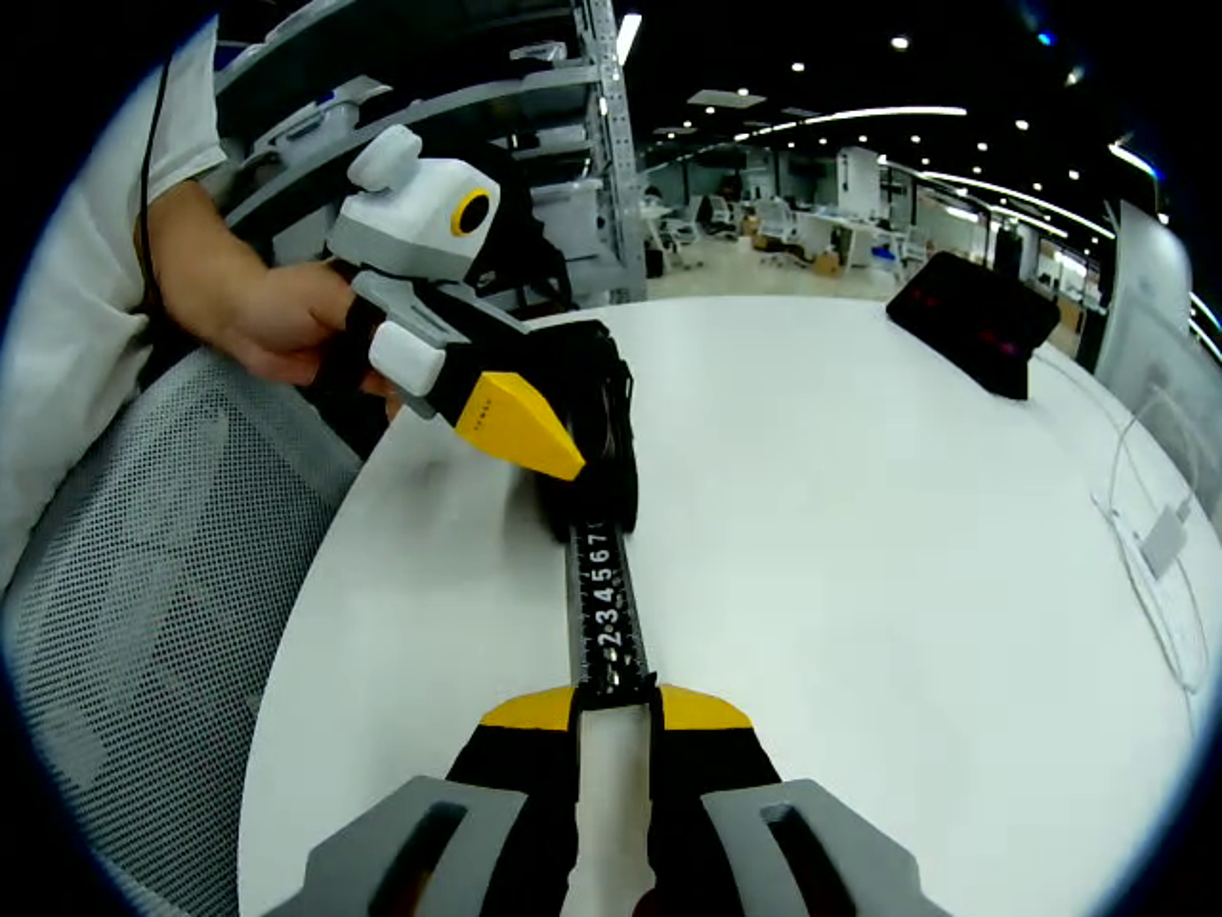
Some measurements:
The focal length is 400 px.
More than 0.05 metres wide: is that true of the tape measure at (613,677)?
No.
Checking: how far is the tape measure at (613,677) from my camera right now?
About 0.12 metres.
